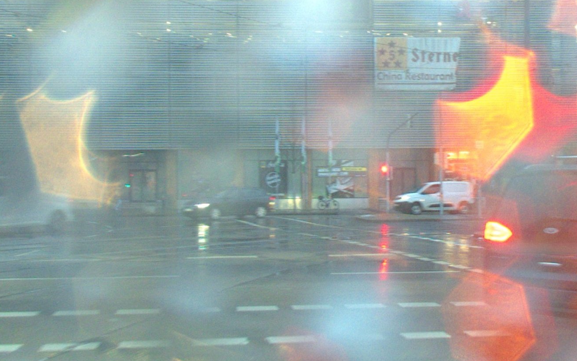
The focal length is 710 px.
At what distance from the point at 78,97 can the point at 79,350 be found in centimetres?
5249

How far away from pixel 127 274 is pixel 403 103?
46305mm

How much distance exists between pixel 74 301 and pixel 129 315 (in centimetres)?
120

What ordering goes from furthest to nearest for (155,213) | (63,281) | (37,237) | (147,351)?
(155,213), (37,237), (63,281), (147,351)

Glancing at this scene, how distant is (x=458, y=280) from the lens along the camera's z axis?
6.72 meters

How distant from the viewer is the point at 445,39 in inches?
2211

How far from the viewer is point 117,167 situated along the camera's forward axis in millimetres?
58967

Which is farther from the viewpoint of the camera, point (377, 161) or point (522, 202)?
point (377, 161)

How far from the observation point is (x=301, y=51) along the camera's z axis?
56374 mm

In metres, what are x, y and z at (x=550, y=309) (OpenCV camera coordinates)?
(2.43, 1.14, 6.46)

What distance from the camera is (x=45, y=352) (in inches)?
261

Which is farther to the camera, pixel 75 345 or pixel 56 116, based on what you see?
pixel 56 116

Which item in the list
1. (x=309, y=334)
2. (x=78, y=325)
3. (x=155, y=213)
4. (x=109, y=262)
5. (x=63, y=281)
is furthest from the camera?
(x=155, y=213)

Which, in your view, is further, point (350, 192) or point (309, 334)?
point (350, 192)

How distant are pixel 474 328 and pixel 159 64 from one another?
5183cm

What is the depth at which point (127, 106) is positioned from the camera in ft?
185

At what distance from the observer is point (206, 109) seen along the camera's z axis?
56397 millimetres

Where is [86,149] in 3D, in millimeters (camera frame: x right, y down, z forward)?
(-15723, -2257, 56420)

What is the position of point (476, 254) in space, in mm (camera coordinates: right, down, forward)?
(1874, 706, 6981)

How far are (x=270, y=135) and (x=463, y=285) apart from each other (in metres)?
49.9

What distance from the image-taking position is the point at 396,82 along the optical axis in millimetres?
56137

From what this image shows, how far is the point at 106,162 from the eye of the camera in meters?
57.0

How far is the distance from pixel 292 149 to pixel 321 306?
4843 centimetres
